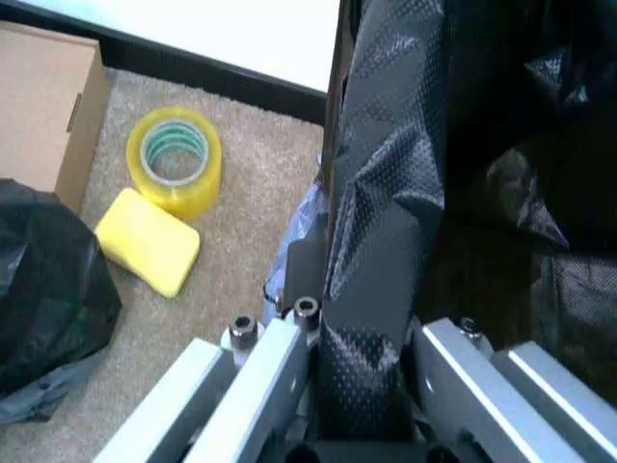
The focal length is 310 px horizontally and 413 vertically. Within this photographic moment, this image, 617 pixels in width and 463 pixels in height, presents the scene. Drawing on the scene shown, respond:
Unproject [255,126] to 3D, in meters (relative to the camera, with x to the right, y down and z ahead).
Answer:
(-0.082, -0.132, 0.513)

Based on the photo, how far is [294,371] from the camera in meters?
0.082

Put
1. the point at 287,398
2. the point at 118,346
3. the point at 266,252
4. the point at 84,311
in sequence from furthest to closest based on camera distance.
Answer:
the point at 266,252
the point at 118,346
the point at 84,311
the point at 287,398

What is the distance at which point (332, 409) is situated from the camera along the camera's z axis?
86mm

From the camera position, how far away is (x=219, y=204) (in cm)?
44.8

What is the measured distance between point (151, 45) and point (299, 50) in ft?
0.731

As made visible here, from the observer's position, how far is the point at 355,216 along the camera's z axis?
0.091 metres

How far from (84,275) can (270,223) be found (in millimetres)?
232

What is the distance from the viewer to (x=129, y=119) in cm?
46.7

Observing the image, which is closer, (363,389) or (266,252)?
(363,389)

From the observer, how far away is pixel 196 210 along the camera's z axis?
42.6 centimetres

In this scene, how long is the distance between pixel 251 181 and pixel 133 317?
0.209m

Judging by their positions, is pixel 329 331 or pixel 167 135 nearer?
pixel 329 331

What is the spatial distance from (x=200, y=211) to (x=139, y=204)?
75 mm

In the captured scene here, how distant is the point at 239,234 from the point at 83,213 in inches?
7.85

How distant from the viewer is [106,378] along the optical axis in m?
0.340

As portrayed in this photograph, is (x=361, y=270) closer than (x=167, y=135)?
Yes

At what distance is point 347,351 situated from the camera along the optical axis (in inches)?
3.39

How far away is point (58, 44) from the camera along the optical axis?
16.65 inches

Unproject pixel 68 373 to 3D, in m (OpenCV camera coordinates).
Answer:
(-0.226, 0.099, 0.295)

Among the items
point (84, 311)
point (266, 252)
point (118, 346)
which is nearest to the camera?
point (84, 311)

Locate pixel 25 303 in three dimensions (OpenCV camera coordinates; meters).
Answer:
(-0.224, 0.041, 0.248)

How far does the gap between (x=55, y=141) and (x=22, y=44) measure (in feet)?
0.439
